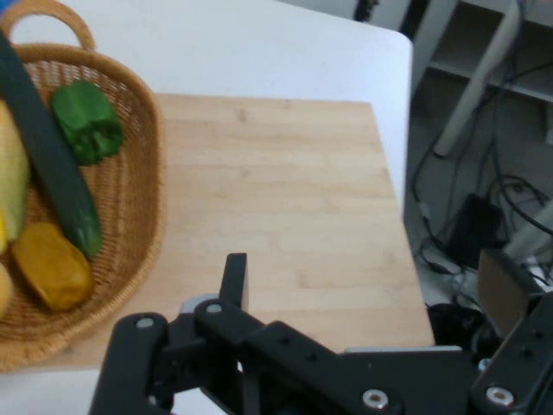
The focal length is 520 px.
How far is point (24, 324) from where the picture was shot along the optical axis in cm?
49.8

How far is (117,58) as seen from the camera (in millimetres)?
742

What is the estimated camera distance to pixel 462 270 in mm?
1293

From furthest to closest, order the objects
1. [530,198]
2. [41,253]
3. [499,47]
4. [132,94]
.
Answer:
[530,198], [499,47], [132,94], [41,253]

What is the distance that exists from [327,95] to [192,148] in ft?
0.76

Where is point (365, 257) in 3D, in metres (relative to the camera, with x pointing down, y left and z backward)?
(0.060, -0.104, -0.617)

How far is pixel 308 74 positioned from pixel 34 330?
513 millimetres

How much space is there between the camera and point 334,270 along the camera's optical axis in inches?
23.65

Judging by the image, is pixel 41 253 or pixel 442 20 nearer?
pixel 41 253

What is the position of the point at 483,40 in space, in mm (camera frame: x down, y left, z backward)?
(-499, -616, -1577)

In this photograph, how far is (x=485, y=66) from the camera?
1.27 metres

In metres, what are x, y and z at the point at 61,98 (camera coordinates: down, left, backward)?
(-0.121, 0.239, -0.587)

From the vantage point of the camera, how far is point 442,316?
1.05 meters

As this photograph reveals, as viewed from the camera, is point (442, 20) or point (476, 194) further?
point (476, 194)

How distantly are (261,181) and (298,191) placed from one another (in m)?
0.05

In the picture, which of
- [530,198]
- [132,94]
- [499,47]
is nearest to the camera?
[132,94]

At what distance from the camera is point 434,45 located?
138.4cm

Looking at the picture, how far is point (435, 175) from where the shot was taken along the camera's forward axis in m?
1.50

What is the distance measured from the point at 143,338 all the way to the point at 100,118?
19.61 inches

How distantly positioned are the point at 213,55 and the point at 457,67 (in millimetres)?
944

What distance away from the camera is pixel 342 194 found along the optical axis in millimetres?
664

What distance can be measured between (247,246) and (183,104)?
0.23 metres

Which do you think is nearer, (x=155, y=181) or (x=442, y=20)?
(x=155, y=181)
